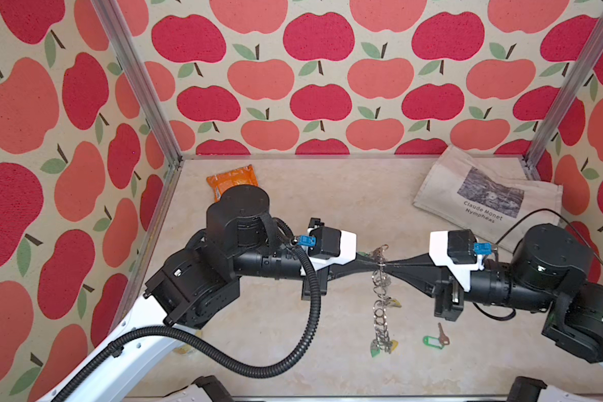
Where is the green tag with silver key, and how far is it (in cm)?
(439, 342), 84.9 cm
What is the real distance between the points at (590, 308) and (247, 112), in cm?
100.0
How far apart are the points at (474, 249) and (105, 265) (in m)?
0.873
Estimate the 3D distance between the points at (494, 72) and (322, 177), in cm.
58.2
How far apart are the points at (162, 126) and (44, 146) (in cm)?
47.0
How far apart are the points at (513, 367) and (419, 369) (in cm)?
20.8
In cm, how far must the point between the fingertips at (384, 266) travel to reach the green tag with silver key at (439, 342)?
44.6
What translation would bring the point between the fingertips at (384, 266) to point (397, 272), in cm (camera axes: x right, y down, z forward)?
1.7, 0.8, -0.2
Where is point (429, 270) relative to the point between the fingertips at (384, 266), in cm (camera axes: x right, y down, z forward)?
5.1, -0.3, -4.0
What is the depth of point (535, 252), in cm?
40.2
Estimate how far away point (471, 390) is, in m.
0.795
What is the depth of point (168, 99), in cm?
111.7
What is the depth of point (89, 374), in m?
0.395
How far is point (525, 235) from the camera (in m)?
0.418
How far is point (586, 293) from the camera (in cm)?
44.4
